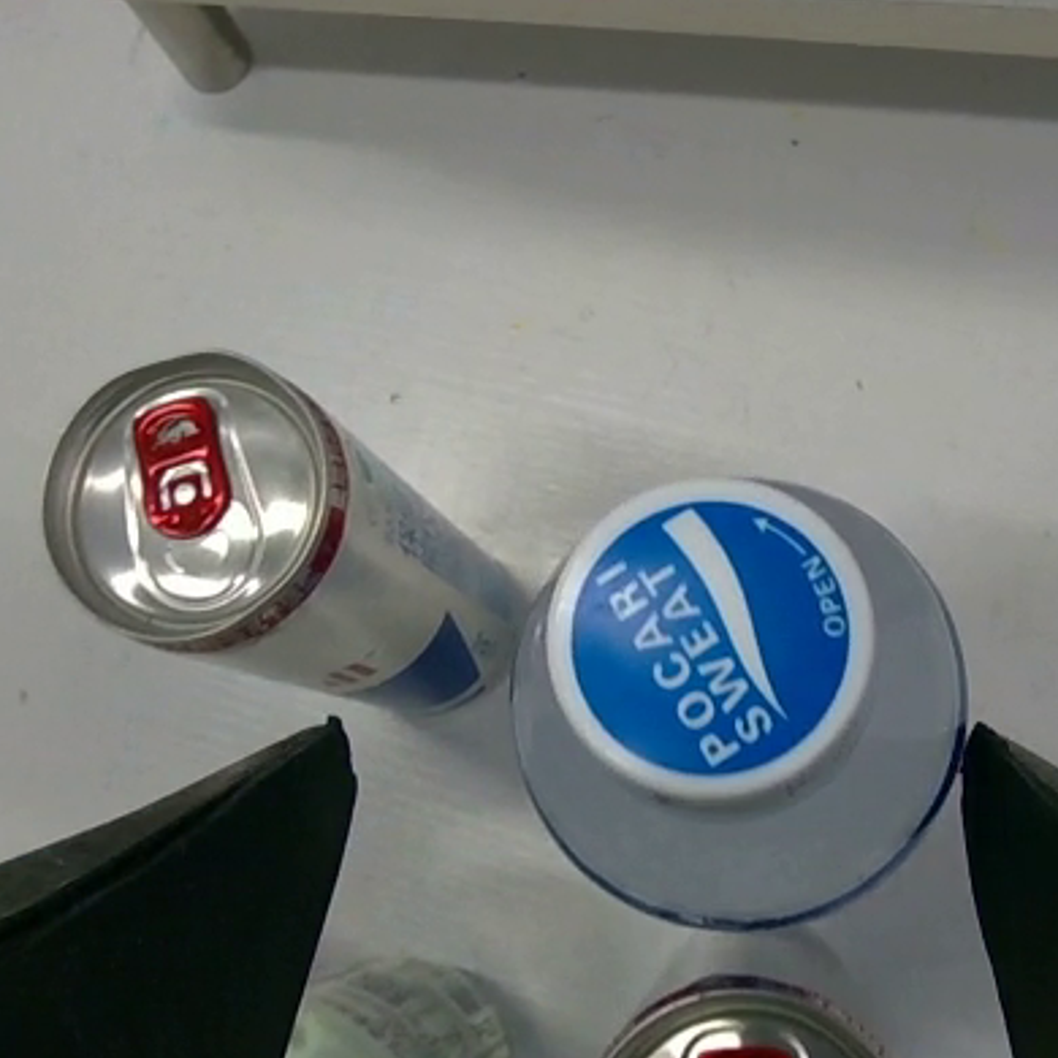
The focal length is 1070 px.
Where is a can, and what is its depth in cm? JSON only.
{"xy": [223, 524], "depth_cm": 17.8}
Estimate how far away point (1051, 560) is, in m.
0.299
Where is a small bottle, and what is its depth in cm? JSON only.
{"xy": [741, 693], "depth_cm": 9.1}
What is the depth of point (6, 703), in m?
0.318
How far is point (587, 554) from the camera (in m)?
0.096
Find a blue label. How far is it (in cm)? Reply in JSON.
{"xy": [712, 630], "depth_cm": 9.2}
